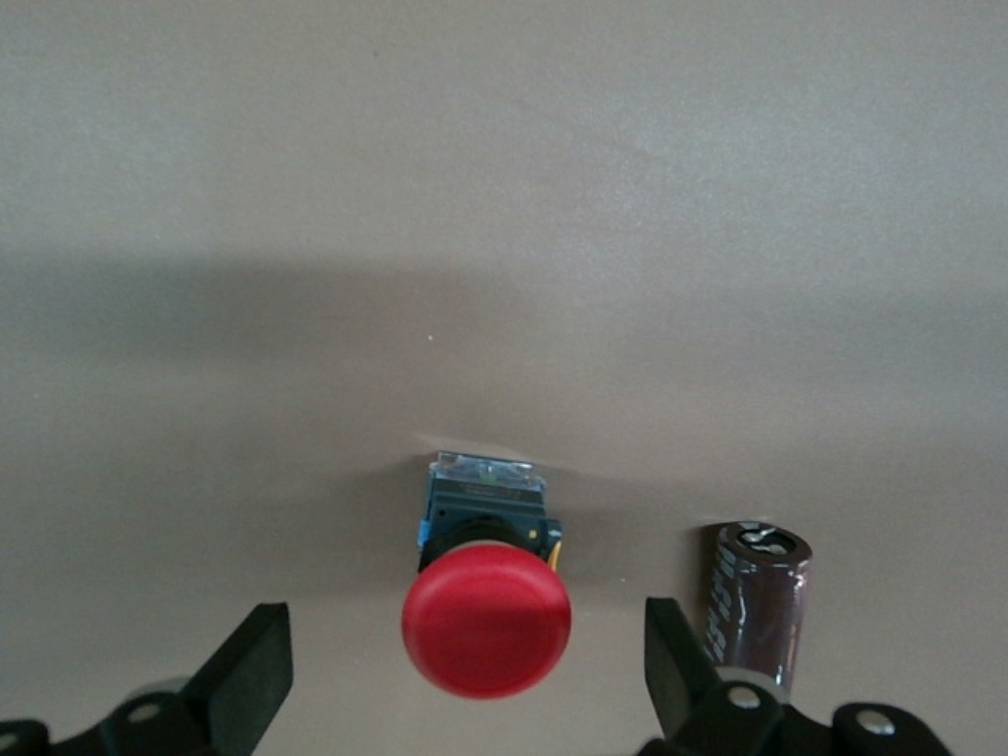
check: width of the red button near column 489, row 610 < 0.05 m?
yes
